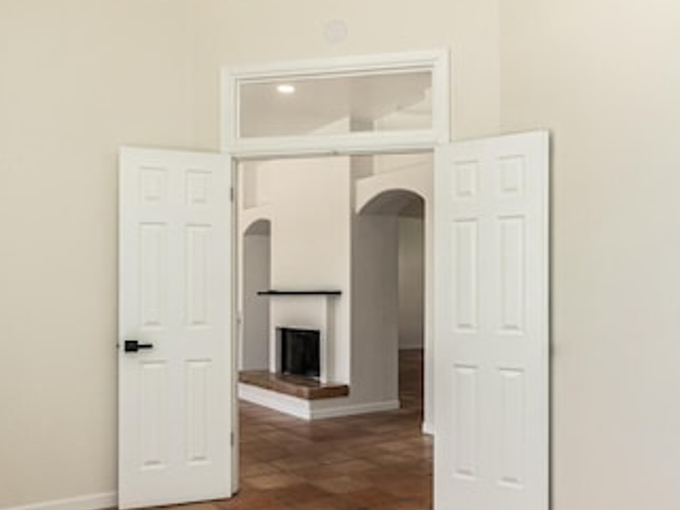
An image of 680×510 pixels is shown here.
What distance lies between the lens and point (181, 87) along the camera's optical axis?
4.15 metres

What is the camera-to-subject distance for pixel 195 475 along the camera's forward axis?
12.7ft

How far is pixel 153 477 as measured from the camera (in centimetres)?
379

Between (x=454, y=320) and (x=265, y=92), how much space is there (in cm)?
302

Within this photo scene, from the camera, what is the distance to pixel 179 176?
3.94 metres

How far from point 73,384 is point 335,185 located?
363cm

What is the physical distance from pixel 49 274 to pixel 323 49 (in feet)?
6.52

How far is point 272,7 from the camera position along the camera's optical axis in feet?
13.5

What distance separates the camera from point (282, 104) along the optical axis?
20.0 feet

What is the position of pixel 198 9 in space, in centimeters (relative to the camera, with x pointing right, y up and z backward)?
(-85, 147, -422)

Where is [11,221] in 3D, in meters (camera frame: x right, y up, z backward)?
(-1.71, 0.17, -3.61)

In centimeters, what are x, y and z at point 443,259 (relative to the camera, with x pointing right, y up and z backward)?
(57, -3, -371)

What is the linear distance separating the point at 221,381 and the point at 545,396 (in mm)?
1858

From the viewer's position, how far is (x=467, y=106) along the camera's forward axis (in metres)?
3.81

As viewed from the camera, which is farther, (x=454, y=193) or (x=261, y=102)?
(x=261, y=102)

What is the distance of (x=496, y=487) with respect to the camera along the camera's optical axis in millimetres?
3460

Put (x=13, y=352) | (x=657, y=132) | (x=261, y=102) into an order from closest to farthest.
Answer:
1. (x=657, y=132)
2. (x=13, y=352)
3. (x=261, y=102)

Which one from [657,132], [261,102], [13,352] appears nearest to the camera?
[657,132]

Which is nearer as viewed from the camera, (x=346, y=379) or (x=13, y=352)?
(x=13, y=352)

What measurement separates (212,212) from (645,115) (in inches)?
92.8

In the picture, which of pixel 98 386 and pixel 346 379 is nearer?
pixel 98 386

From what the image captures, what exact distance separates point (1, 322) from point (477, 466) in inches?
103

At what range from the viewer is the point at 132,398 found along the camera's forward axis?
3.77m
